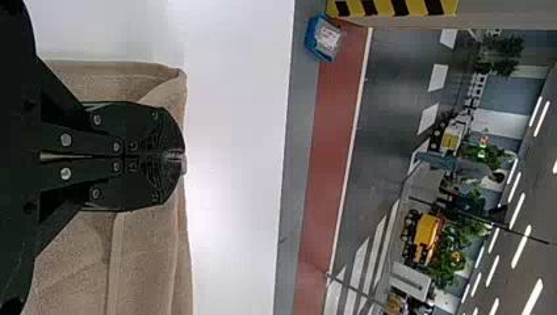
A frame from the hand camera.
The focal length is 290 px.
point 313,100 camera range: 216.6 centimeters.
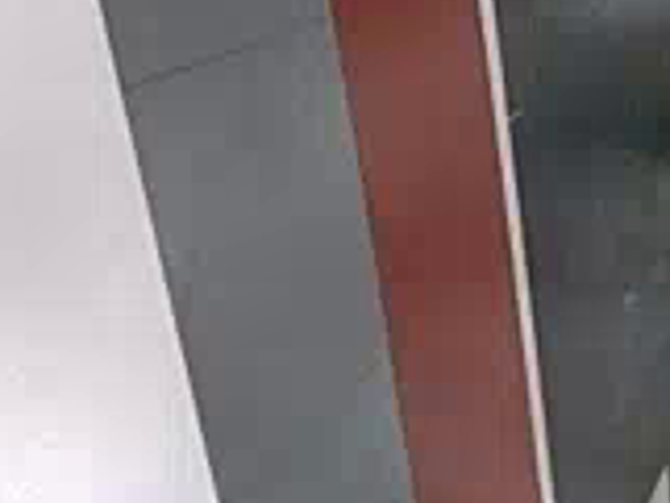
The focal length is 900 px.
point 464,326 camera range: 271.0 centimeters.
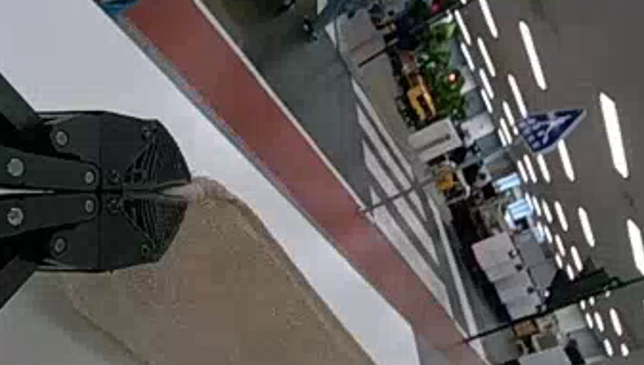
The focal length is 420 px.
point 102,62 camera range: 49.3 centimeters.
